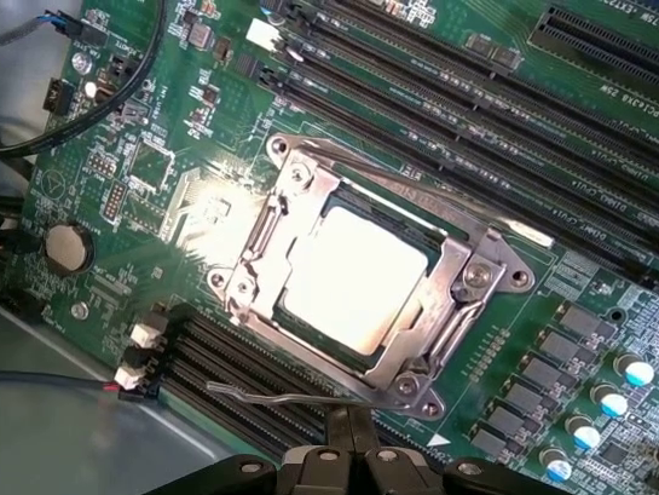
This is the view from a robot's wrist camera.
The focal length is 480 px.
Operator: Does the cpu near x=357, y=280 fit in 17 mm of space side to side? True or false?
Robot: false
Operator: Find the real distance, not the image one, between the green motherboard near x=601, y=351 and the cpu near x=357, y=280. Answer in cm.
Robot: Somewhere around 8.3 cm.
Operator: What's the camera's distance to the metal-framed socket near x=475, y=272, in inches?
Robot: Its depth is about 6.1 in.
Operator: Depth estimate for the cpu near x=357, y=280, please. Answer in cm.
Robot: It's about 16.5 cm away.
